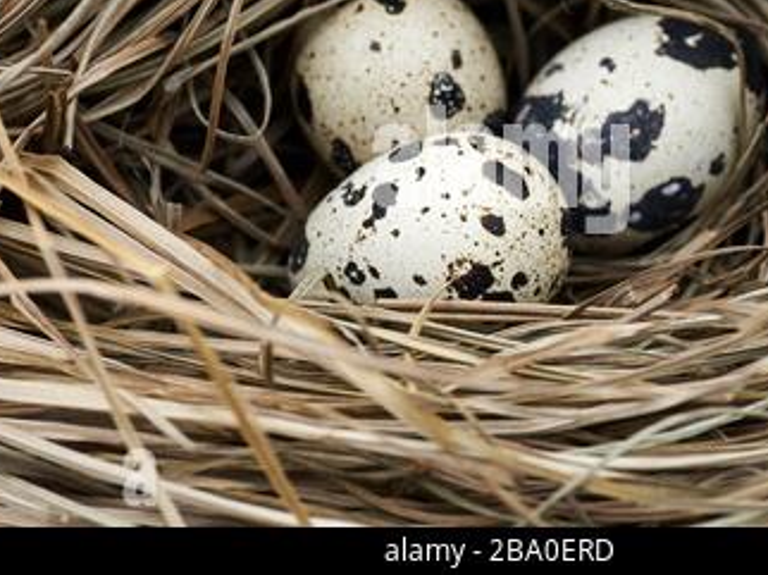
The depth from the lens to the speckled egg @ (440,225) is 28.7 cm.
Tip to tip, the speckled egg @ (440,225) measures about 3.2 cm.
